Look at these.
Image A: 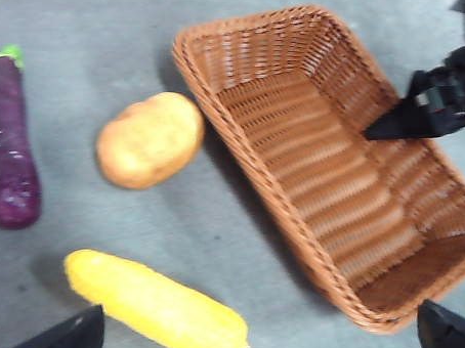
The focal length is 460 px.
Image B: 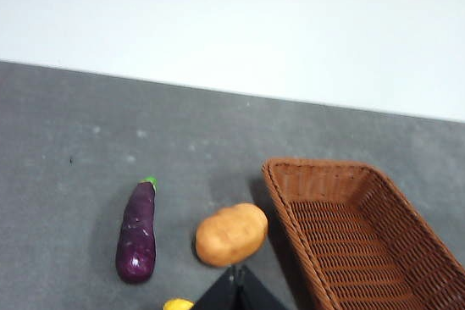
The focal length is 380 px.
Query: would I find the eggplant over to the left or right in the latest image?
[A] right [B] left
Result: B
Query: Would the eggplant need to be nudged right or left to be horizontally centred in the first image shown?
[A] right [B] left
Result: A
